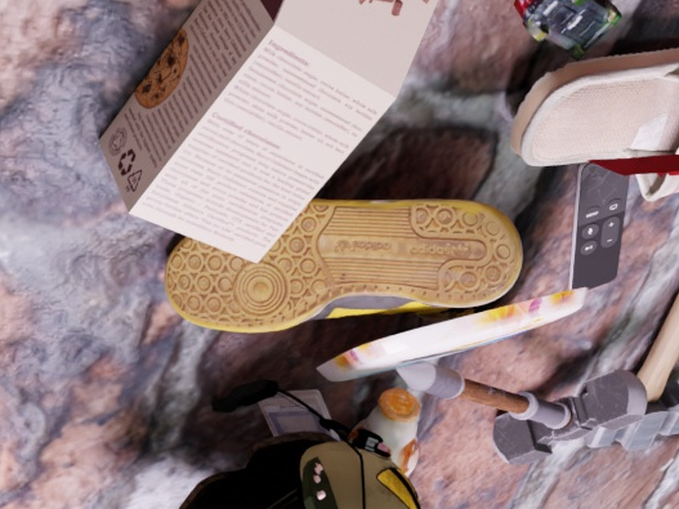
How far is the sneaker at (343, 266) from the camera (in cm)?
81.9
